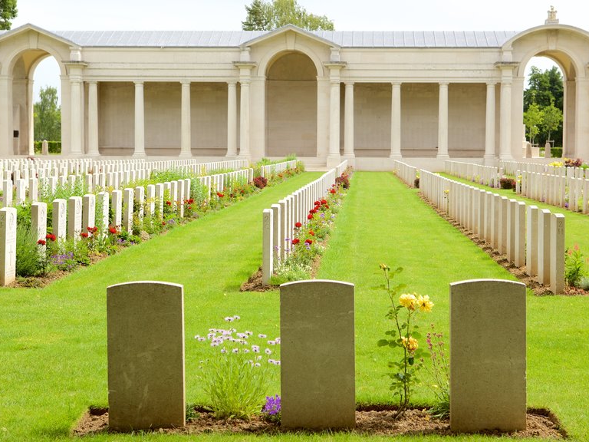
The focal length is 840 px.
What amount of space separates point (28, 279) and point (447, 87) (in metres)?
43.9

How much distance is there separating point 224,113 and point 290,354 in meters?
52.2

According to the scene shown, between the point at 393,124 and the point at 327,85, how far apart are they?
4.67m

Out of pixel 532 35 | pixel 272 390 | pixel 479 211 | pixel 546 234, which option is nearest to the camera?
pixel 272 390

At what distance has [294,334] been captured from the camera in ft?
17.7

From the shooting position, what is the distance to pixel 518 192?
28.1 metres

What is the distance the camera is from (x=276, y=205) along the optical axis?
11.3 meters

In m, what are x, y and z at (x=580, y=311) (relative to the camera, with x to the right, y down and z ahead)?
(3.19, 1.00, 9.27)

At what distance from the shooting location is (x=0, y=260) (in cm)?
1060

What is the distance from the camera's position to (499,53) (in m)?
49.6

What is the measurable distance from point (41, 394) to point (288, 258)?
5.55 meters

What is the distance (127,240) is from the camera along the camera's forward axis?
14.4 metres

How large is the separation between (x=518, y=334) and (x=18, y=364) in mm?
4176

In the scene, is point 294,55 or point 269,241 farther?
point 294,55

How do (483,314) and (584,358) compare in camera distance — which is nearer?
(483,314)

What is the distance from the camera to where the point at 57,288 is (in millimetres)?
10626

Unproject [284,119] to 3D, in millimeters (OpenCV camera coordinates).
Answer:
(-647, -6887, 56842)

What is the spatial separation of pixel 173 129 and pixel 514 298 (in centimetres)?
5294

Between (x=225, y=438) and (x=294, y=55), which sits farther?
(x=294, y=55)

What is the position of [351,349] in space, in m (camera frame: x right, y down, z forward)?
(0.37, 0.83, 5.40)

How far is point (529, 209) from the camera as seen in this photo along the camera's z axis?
11.1 meters

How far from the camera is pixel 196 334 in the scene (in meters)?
8.04

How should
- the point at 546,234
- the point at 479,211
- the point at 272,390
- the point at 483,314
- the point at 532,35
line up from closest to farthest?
1. the point at 483,314
2. the point at 272,390
3. the point at 546,234
4. the point at 479,211
5. the point at 532,35
